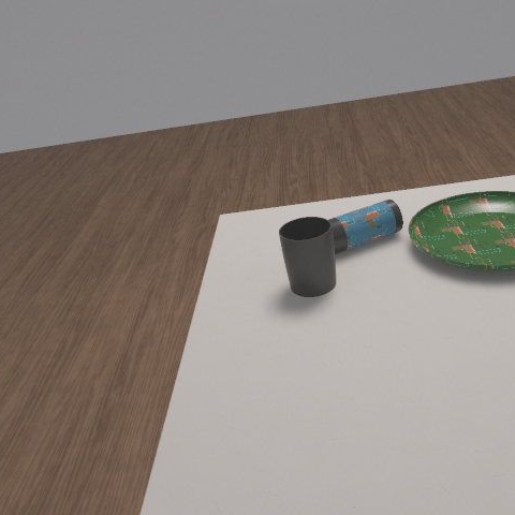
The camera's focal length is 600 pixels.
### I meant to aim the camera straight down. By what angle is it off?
62°

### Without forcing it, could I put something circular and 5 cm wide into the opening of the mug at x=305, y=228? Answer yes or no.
yes

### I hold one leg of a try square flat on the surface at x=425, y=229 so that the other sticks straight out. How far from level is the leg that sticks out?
66°

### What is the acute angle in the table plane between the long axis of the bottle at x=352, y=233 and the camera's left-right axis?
22°

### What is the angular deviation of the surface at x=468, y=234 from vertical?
90°

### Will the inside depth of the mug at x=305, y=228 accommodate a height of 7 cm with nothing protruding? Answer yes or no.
yes

